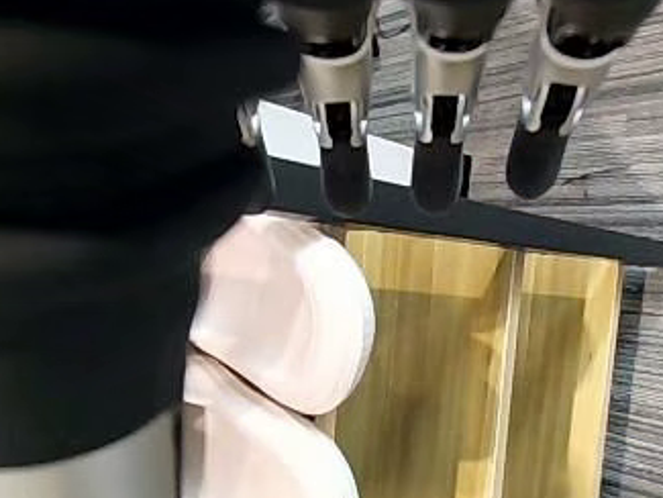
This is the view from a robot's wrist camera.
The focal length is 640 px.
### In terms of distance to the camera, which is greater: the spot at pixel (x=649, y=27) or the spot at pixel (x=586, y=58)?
The spot at pixel (x=649, y=27) is farther.

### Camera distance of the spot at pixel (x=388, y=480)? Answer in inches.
The spot at pixel (x=388, y=480) sits about 18.5 inches away.

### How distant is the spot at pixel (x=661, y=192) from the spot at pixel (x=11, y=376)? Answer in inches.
I'd say 26.6 inches.

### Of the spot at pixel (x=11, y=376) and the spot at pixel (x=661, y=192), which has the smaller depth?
The nearer one is the spot at pixel (x=11, y=376).

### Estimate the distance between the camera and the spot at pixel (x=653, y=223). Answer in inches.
Close to 24.9 inches.

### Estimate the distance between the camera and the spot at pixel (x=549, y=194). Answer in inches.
27.9 inches, roughly.

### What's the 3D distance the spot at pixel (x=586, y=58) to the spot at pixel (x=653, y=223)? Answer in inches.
22.9 inches

